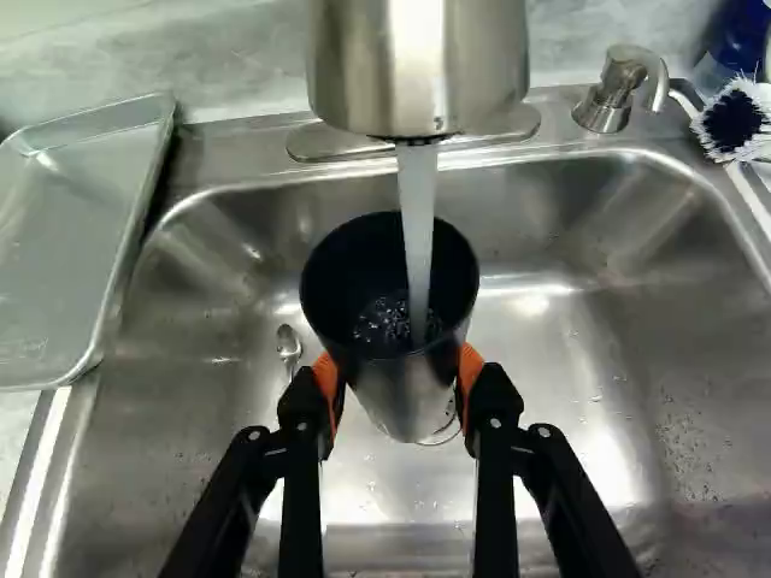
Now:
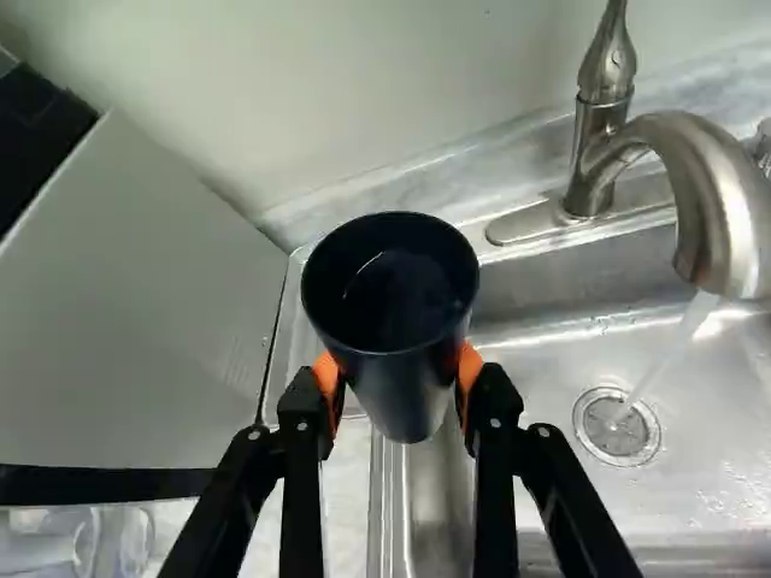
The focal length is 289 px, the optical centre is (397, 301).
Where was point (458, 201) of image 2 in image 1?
[264, 95]
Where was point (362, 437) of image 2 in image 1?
[17, 425]
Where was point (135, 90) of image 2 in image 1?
out of view
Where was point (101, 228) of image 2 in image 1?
out of view
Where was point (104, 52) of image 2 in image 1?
out of view
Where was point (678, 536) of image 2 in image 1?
[465, 526]
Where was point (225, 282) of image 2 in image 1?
out of view
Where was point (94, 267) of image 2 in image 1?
out of view
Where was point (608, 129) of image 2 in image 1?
out of view
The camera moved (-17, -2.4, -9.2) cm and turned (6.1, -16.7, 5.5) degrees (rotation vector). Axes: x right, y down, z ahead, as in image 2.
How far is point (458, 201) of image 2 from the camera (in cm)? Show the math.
Same point in image 1: (264, 95)
Lens distortion: small
Corrected for the turn = (264, 95) rotated by (-6.1, 16.7, -5.5) degrees = (347, 161)
Disparity in x = 347 - 458 = -111 px
Pixels from centre = 347 - 397 = -50 px
Depth = (focal length * move right - pixels from centre * move ahead) / disparity = (289 * (-17) - (-50) * (-9.2)) / (-111) = (-4913 - 460) / (-111) = -5373 / (-111) = 48.4 cm
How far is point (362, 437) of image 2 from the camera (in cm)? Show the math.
Same point in image 1: (17, 425)
Lens distortion: too large to triangulate
Depth by eye ≈ 36.6 cm
